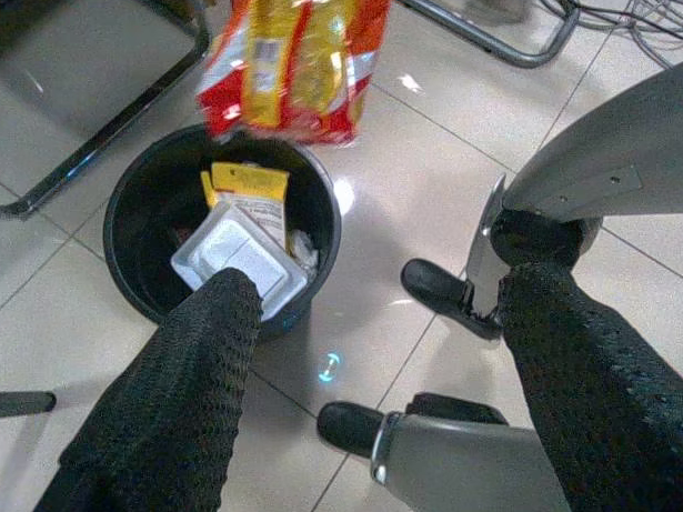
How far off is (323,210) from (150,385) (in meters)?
0.506

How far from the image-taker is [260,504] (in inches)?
24.63

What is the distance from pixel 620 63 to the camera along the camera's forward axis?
96.5 cm

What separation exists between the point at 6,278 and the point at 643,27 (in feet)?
4.355

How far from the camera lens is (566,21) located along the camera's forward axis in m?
0.966

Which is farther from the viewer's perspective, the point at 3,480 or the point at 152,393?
the point at 3,480

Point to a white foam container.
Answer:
[238,261]

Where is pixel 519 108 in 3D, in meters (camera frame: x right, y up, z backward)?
(0.349, 0.290, -0.892)

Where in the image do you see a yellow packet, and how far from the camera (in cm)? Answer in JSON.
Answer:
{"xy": [252, 191], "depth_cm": 58.8}

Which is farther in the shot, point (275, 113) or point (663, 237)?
point (663, 237)

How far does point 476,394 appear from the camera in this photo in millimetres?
702

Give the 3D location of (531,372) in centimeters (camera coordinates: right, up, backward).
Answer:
(3.7, -2.3, -8.9)

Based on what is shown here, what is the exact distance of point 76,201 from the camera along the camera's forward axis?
735 mm

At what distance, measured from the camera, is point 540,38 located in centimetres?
95.8

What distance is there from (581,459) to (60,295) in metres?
0.774

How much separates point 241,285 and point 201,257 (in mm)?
494

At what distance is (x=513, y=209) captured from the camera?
423mm

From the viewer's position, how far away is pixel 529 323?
9.1 cm

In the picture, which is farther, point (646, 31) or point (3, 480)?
point (646, 31)
